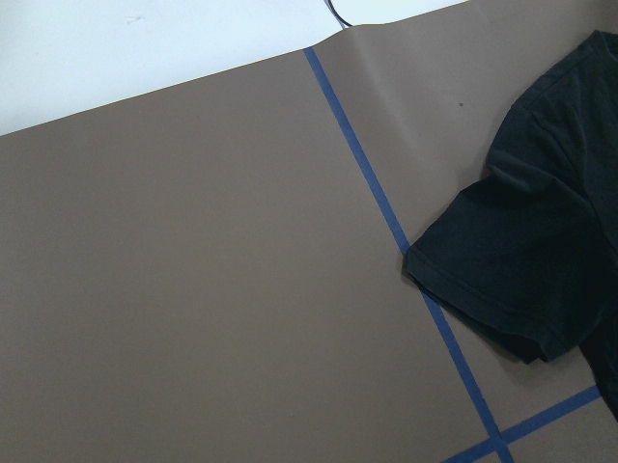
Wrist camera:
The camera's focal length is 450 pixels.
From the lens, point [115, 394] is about 13.8in away.
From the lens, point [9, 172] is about 15.9in away.
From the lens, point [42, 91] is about 21.3in away.
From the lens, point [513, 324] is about 14.9in away.
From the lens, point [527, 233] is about 16.1in away.
